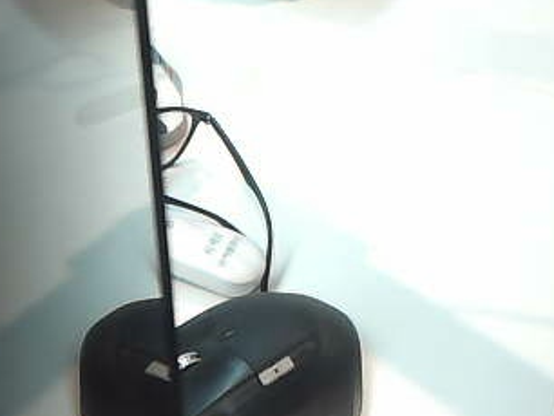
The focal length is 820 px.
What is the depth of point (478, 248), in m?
0.500
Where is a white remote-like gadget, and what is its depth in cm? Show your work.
Pixel: (212, 257)
Opposite edges: (169, 239), (262, 275)
Apparent span = sqrt((262 - 169)^2 + (275 - 239)^2) = 100 px
Actual span: about 5.6 cm
Distance from the camera = focal length * actual span / apparent span = 820 * 5.6 / 100 = 45.9 cm
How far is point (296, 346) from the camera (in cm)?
38.7
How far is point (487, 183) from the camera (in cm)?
55.0
